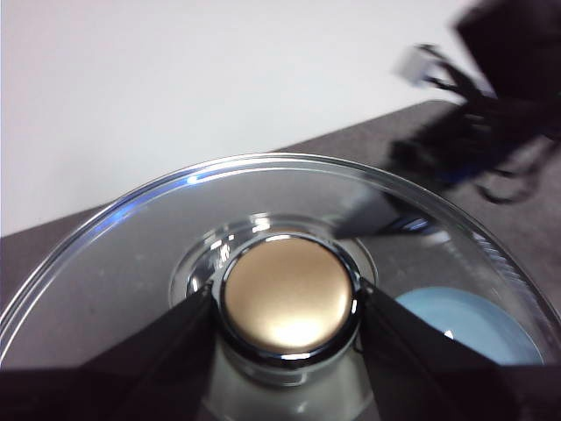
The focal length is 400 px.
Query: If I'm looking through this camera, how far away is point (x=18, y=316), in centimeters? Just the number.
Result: 16.5
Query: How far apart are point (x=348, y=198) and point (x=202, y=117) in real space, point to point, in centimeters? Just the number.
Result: 71.4
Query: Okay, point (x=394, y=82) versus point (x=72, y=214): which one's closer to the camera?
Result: point (x=72, y=214)
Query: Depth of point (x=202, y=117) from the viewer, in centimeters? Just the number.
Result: 85.9
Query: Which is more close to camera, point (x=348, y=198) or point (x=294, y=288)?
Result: point (x=294, y=288)
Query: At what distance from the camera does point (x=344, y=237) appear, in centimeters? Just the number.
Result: 20.5
